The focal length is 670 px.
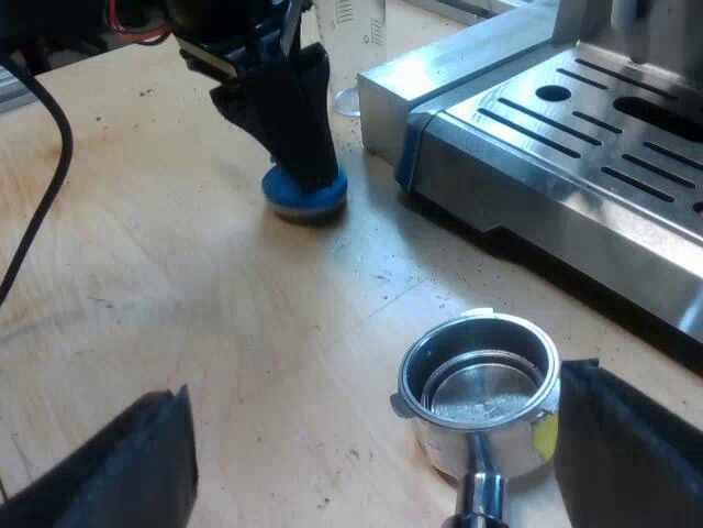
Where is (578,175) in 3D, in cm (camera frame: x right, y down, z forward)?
(9.9, -4.6, 30.9)

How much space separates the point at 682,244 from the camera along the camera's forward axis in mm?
270

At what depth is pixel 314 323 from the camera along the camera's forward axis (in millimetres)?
330

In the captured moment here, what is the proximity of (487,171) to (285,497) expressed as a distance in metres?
0.179

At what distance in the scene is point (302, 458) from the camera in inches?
10.79

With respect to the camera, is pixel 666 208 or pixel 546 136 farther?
pixel 546 136

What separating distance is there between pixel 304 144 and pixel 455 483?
0.172 m

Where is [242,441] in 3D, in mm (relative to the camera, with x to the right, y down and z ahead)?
(-50, 69, 282)

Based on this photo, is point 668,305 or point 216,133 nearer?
point 668,305

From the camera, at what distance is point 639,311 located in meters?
0.296

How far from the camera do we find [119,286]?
36.2 centimetres

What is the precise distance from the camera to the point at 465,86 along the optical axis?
0.393m

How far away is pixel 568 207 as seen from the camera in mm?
300

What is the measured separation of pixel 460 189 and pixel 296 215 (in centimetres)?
9.7

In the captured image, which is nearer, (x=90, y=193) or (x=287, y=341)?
(x=287, y=341)

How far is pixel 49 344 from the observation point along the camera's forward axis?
0.333m

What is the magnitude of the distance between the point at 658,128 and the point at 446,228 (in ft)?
0.384
